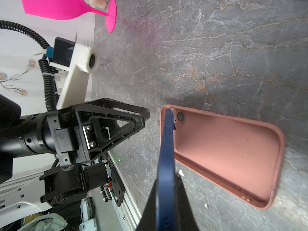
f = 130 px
depth from camera for the pink goblet seen at column 57, row 6
Roughly 290 millimeters
Tell me the distance between the camera and the phone case seen at column 230, row 149.
Roughly 140 millimeters
How much distance separates the camera from the spot at pixel column 252, row 40?
Roughly 114 millimeters
Less than 200 millimeters from the camera: is that where the spot at pixel column 199, row 101 is?
Yes
what is distance of the spot at pixel column 281, row 184 to the camera
Roughly 109 millimeters
